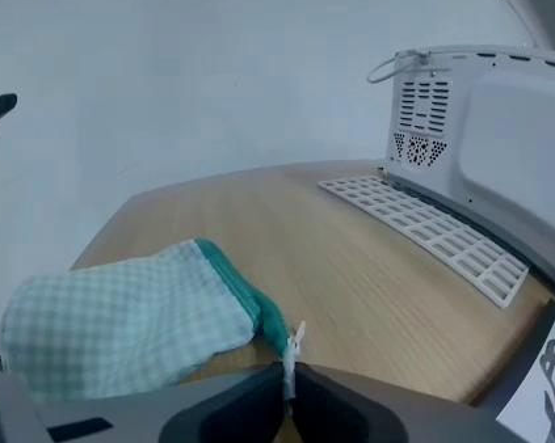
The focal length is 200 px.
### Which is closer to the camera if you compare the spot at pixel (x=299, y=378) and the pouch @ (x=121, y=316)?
spot at pixel (x=299, y=378)

